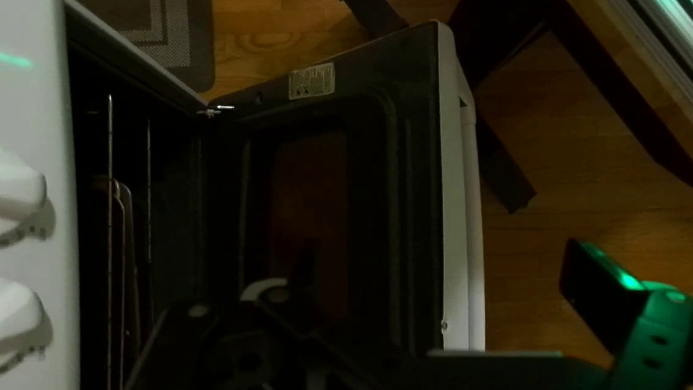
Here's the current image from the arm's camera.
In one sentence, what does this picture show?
A sideways view of a white oven with its dark-lined door hanging open above a wooden floor, with dark gripper parts along the bottom of the frame.
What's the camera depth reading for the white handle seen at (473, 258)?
~46.3 centimetres
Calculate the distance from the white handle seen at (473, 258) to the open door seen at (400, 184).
~11.0 centimetres
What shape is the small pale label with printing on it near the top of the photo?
Rectangular
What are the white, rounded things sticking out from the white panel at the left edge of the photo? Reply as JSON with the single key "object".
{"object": "control knobs"}
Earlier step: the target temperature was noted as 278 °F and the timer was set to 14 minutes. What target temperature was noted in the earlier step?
278 °F
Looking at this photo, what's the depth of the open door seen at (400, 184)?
~44.9 centimetres
